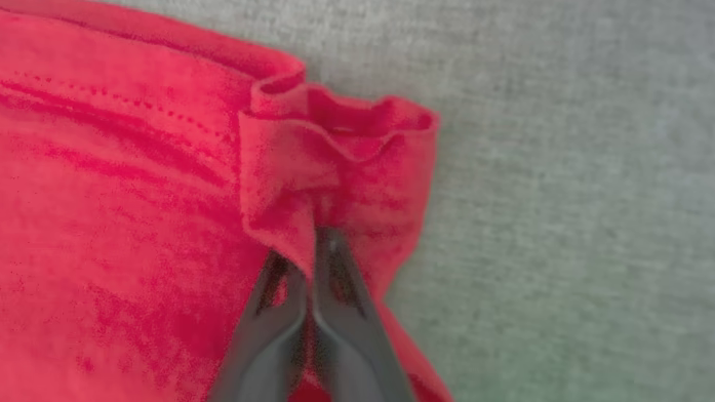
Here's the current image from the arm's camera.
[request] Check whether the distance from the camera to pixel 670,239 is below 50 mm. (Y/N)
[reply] N.
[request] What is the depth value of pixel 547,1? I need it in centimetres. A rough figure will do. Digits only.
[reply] 10
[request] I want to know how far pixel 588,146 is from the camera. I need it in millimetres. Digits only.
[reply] 101
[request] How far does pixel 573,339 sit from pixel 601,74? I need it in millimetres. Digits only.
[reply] 52
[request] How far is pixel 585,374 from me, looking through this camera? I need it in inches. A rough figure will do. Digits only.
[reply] 4
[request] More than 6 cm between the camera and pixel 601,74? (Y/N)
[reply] Y.
